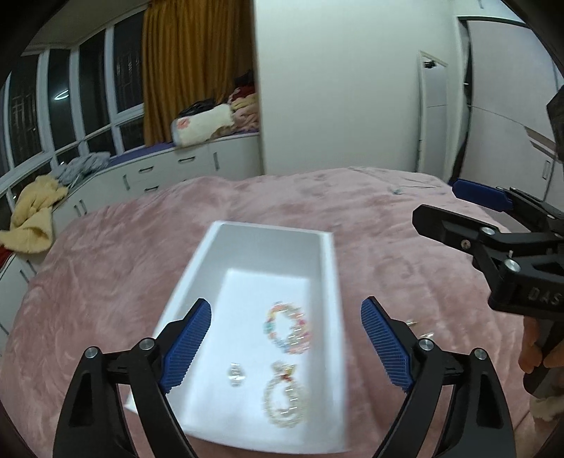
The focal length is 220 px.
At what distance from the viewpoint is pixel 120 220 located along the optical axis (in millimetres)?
553

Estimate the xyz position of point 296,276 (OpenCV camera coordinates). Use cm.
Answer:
(2.2, 5.9, 38.0)

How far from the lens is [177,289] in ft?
0.72

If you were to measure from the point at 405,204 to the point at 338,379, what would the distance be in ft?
1.88

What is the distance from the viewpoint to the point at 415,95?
1.10 meters

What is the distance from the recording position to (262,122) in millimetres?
1072

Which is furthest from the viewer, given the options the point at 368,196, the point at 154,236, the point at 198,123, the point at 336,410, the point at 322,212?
the point at 198,123

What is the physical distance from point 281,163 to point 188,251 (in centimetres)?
101.7

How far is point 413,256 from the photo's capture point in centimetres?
42.1

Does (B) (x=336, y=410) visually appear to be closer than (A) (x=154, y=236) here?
Yes

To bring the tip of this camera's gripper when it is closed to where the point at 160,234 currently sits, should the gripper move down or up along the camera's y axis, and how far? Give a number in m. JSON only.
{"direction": "up", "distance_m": 0.053}

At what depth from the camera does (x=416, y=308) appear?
320mm

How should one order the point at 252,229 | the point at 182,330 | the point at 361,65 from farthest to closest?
the point at 361,65 > the point at 252,229 > the point at 182,330

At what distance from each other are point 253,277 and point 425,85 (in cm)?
181.3

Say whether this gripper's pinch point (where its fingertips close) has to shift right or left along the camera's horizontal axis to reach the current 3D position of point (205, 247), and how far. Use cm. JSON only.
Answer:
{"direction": "left", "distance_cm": 10.7}

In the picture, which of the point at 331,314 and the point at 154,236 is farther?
the point at 154,236

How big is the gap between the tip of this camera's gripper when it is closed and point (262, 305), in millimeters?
215

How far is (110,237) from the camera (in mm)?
495

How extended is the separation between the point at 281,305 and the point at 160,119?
207.2 centimetres

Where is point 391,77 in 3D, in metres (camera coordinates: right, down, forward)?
(0.724, -1.122, 1.005)

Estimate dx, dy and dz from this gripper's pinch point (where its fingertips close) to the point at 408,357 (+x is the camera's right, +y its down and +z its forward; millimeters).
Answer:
(49, 10, -65)

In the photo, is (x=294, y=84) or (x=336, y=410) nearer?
(x=336, y=410)

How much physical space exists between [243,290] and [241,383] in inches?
6.25

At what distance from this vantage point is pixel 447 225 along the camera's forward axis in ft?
0.31

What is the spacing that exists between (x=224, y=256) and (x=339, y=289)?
0.20m

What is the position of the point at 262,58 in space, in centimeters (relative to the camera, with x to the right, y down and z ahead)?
(-11.5, -98.5, 83.5)

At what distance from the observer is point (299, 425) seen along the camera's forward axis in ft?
0.62
